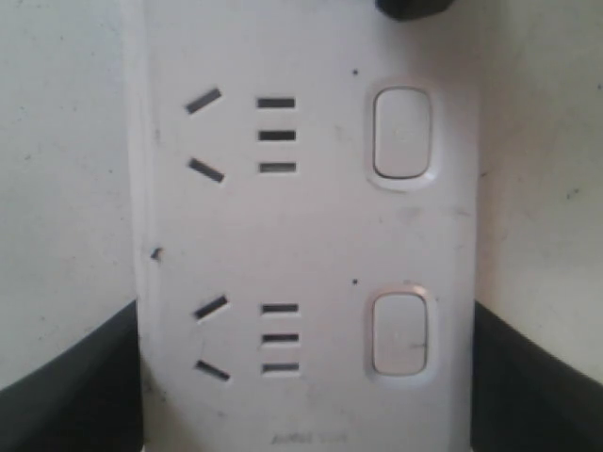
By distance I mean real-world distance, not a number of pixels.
Between the spot at (x=497, y=88) and the spot at (x=387, y=101), the distance is 5.4 cm.
Going straight from the spot at (x=411, y=313) to the spot at (x=559, y=166) covers 6.8 cm.
In this image, the depth of the spot at (x=411, y=313) is roughly 8.9 cm.
From where the picture was taken, the spot at (x=195, y=168) is about 8.4 cm away.
Judging by eye, the spot at (x=387, y=101) is 8.4 cm from the camera.
